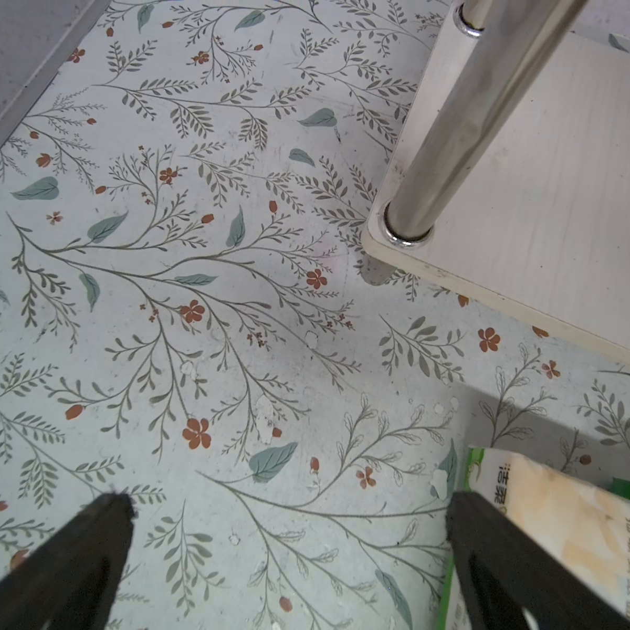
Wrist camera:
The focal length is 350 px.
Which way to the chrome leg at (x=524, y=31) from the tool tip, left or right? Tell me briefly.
I'm going with right.
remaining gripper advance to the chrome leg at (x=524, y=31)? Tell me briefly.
Estimated 2.2 in.
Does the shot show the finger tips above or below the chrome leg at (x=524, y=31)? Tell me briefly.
The finger tips appear below the chrome leg at (x=524, y=31) in the shot.
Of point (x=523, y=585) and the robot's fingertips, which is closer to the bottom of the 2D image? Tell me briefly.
Point (x=523, y=585) is nearer the bottom of the 2D image than the robot's fingertips.
